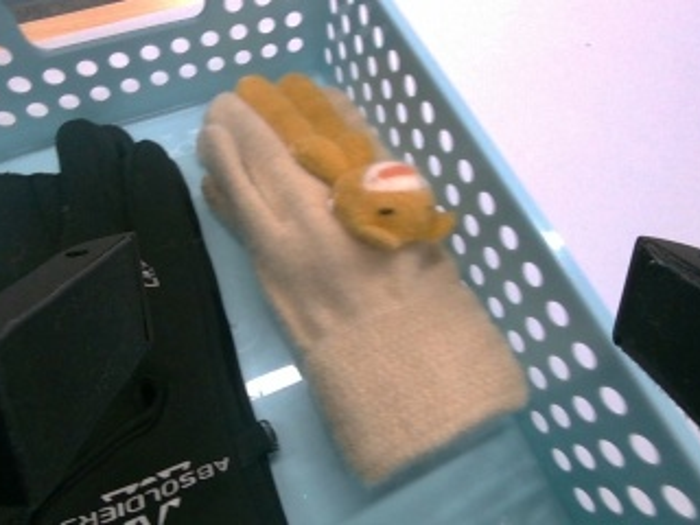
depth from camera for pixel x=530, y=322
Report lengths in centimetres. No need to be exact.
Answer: 17 centimetres.
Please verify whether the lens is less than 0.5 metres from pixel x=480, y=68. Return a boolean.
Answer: True
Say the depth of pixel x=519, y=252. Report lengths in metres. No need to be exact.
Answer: 0.16 metres.
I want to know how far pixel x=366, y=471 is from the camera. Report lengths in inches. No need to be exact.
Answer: 6 inches.
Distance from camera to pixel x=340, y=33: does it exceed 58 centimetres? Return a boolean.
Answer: False
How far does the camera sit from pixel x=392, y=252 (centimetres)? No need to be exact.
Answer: 18 centimetres.
